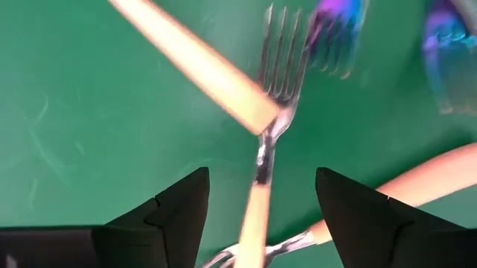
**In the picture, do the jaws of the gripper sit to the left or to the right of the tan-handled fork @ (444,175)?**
Left.

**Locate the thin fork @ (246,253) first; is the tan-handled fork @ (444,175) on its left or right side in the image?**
Right.

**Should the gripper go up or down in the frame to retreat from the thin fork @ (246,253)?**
Up.

